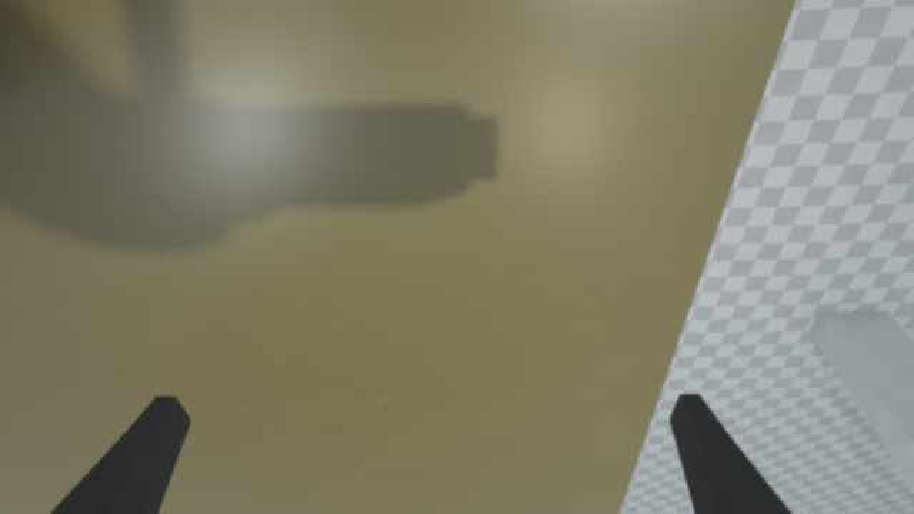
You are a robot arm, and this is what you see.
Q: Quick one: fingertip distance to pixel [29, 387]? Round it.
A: Around 35 cm, I'd say.
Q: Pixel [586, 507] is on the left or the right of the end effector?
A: Right, I think.
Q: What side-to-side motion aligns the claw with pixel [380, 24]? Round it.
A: Approximately 2 cm left.
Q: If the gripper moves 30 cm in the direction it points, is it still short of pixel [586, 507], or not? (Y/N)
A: N.
